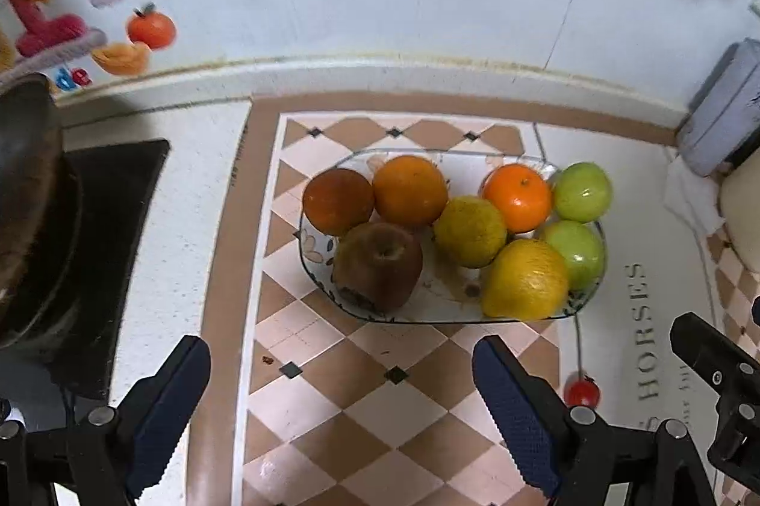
Operator: The dark brown fruit near 378,263 width?
Robot: 0.061 metres.
